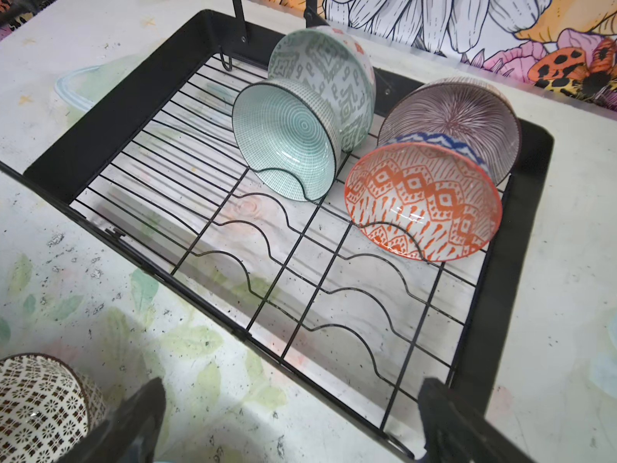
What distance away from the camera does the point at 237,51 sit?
35.0cm

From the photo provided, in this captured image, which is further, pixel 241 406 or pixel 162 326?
pixel 162 326

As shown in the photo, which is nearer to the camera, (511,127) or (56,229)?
(511,127)

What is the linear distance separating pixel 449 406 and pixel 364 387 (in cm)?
16.8

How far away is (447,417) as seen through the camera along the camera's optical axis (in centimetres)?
7.5

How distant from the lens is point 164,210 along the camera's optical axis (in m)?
0.276

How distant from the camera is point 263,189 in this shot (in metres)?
0.299

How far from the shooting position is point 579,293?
0.862ft

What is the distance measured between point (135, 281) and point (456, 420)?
0.289 metres

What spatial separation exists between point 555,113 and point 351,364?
1.285ft

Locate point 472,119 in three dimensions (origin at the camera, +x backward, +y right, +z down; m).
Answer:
(-0.260, 0.153, -0.097)

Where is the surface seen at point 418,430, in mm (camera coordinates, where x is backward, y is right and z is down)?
(-210, 90, 153)

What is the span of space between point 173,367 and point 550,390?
1.087 feet

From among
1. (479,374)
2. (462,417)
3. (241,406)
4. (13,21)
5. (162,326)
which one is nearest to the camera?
(462,417)

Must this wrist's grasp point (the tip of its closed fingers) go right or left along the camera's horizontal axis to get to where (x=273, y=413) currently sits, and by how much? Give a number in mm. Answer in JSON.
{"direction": "left", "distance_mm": 24}

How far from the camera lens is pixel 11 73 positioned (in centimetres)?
38.7

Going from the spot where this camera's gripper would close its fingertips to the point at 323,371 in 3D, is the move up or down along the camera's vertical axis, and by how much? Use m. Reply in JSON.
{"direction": "down", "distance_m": 0.062}

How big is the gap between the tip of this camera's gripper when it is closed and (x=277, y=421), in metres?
0.156

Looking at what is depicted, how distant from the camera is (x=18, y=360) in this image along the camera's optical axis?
0.575ft

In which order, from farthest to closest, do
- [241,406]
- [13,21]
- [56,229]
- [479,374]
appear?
[13,21]
[56,229]
[241,406]
[479,374]

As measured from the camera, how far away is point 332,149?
21.7cm

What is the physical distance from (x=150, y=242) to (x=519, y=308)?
0.378 meters

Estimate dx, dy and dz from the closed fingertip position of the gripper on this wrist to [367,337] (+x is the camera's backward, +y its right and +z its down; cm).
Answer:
(-14.7, 6.0, 3.7)

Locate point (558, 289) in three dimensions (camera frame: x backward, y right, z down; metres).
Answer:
(-0.264, 0.241, 0.053)

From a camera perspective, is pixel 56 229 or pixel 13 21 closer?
pixel 56 229

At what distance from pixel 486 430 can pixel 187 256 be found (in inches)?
10.49

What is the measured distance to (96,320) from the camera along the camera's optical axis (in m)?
0.242
